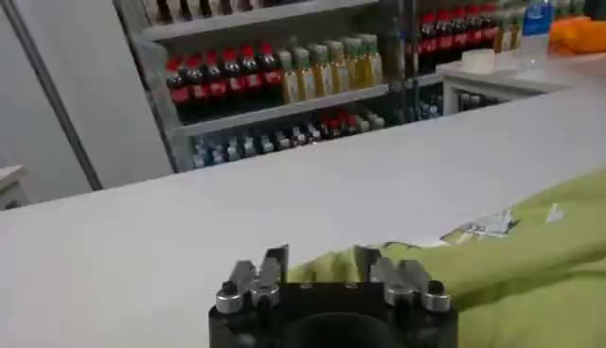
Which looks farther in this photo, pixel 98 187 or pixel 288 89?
pixel 98 187

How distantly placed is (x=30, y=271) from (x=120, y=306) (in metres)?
0.17

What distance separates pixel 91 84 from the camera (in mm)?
1609

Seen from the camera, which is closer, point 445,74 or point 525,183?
point 525,183

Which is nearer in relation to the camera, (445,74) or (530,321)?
(530,321)

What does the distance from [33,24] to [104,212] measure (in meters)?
1.60

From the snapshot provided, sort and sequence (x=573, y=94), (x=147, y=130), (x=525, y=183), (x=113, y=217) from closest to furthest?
(x=525, y=183)
(x=113, y=217)
(x=573, y=94)
(x=147, y=130)

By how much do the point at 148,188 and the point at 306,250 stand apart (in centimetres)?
35.8

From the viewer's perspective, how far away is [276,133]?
1.44 metres

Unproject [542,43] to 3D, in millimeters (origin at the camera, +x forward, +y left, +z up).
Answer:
(852, -655, 369)

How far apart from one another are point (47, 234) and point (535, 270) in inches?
23.15

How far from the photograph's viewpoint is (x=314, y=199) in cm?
41.2

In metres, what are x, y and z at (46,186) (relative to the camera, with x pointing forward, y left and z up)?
(1.759, 1.460, -0.050)

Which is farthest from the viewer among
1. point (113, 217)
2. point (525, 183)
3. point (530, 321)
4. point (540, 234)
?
point (113, 217)

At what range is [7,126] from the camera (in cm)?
161.6

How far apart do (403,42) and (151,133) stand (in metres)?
1.39

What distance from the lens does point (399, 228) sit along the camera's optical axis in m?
0.33

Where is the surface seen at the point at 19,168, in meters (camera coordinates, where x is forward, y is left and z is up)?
(0.819, 0.751, 0.024)

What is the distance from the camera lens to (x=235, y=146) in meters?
1.35

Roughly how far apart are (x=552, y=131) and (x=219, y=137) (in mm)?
1275

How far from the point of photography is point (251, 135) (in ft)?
4.77

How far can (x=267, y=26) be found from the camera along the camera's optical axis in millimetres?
1435

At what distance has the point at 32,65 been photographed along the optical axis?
153.4 cm
